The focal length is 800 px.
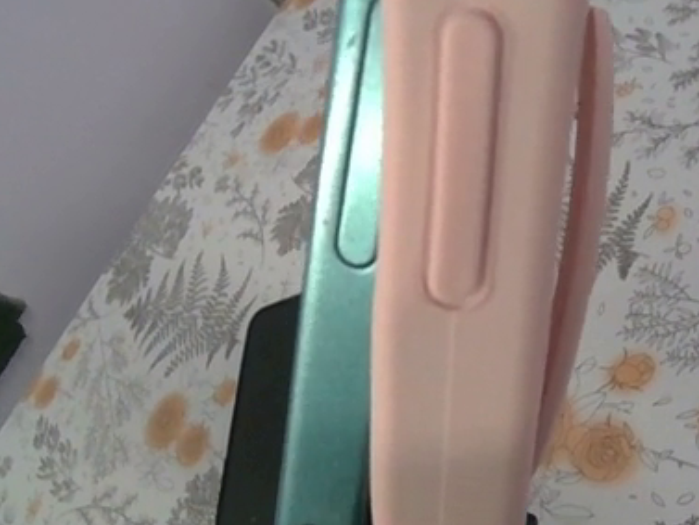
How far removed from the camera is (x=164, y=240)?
692mm

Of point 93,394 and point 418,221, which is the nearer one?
point 418,221

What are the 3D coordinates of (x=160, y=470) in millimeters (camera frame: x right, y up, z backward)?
(-122, -138, -548)

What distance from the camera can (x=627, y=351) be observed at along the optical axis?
0.356 metres

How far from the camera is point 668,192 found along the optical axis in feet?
1.259

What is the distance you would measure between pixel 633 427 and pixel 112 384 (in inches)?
16.82

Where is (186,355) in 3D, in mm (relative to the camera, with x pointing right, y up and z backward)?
(-113, -67, -591)

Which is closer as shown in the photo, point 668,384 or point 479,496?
point 479,496

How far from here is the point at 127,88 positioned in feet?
2.505

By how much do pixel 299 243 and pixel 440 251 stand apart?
520mm

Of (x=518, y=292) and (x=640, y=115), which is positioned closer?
(x=518, y=292)

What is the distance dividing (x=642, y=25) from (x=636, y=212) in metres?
0.131

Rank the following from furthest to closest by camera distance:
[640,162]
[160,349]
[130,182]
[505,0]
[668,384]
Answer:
[130,182]
[160,349]
[640,162]
[668,384]
[505,0]

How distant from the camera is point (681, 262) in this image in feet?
1.178

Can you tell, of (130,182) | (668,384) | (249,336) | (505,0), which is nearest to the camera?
(505,0)

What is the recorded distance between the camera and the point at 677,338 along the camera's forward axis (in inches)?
13.47

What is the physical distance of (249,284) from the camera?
58.4 centimetres

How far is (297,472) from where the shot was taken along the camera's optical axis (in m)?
0.062

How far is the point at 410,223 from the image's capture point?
0.049m

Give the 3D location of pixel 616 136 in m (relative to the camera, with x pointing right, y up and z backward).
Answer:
(0.147, 0.070, -0.424)

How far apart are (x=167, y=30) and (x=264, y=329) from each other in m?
0.369

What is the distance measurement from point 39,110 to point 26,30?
0.064 metres

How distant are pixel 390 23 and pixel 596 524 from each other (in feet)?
1.065
